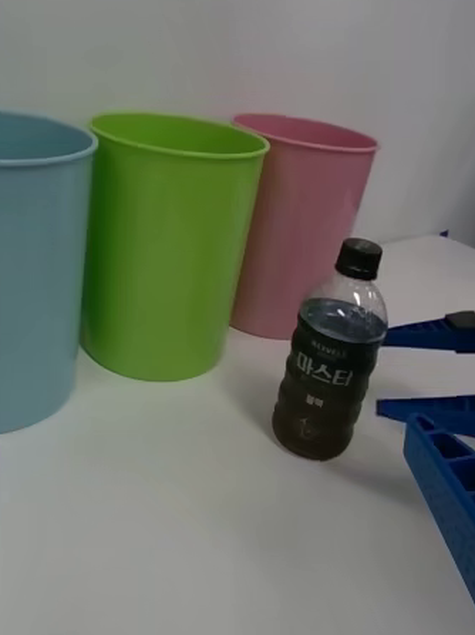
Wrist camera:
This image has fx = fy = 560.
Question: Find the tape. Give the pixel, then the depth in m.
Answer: No tape visible

